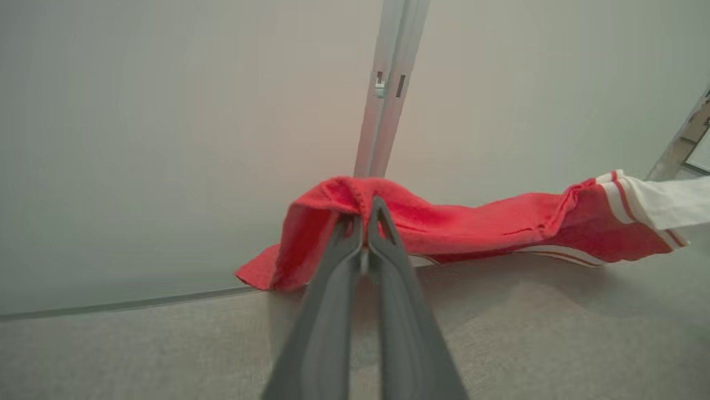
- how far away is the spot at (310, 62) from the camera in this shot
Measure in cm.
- 35.3cm
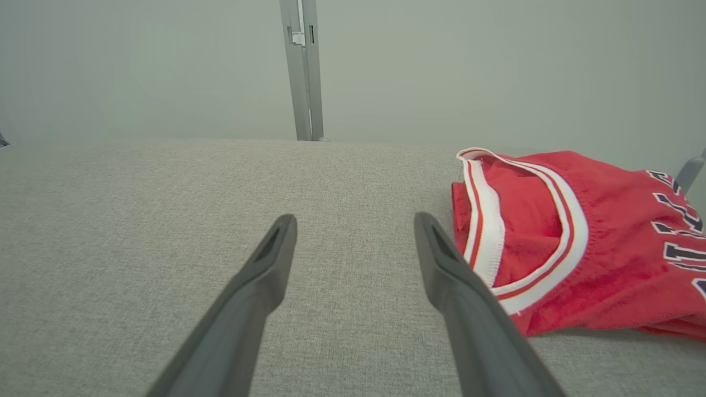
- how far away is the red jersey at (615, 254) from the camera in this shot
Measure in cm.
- 19.9cm
